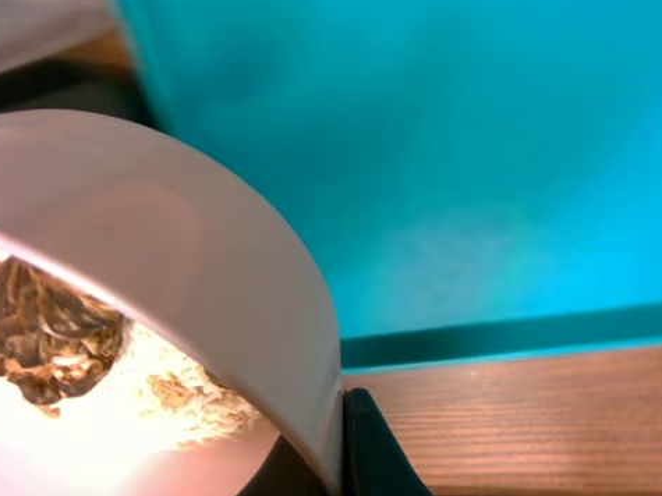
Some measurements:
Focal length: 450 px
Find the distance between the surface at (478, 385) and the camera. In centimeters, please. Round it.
Depth: 27 cm.
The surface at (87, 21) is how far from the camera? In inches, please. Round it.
The depth is 8 in.
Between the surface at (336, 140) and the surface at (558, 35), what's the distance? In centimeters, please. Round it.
It's about 10 cm.
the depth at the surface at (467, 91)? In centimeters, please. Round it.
About 19 cm from the camera.
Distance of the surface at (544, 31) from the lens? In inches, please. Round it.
7 in.
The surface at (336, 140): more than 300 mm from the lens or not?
no
